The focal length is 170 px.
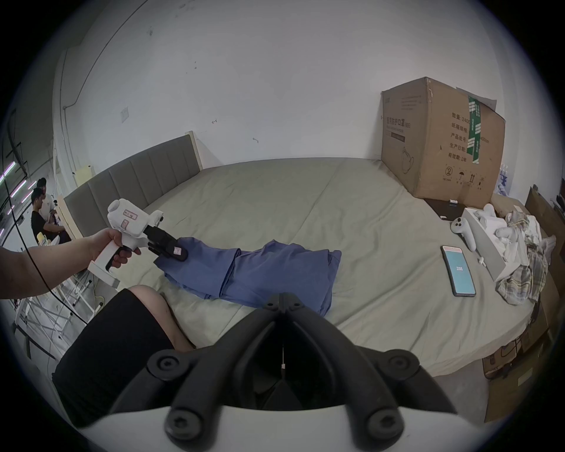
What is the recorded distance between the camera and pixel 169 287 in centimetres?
34.4

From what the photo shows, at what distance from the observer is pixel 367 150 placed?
1.017 metres

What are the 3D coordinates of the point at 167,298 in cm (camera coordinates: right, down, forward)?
(-27.6, 17.4, 31.5)

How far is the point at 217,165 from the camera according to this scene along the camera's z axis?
4.492 feet

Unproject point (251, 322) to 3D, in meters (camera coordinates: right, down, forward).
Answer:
(-0.015, 0.049, 0.074)

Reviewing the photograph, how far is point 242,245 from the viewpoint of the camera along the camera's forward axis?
44.3cm

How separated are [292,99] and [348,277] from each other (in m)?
1.159

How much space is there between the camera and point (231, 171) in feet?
3.598

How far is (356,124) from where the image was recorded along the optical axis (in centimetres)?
93.1

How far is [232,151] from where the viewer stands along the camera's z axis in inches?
49.80

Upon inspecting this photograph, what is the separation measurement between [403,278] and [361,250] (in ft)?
0.406

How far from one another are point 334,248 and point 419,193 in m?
0.510

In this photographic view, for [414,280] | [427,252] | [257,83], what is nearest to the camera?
[414,280]

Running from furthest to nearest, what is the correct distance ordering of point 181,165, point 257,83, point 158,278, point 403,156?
1. point 181,165
2. point 257,83
3. point 403,156
4. point 158,278

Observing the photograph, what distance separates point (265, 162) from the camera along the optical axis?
1.152 m

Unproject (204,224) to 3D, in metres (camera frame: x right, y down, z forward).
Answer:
(-0.279, -0.008, 0.560)

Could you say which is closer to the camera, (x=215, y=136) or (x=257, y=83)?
(x=257, y=83)

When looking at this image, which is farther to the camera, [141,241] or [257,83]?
[257,83]

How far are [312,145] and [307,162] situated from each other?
0.660 ft

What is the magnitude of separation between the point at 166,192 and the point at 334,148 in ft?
4.154

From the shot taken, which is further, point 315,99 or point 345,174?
point 315,99

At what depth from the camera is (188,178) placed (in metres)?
1.230

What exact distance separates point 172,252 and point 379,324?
444mm
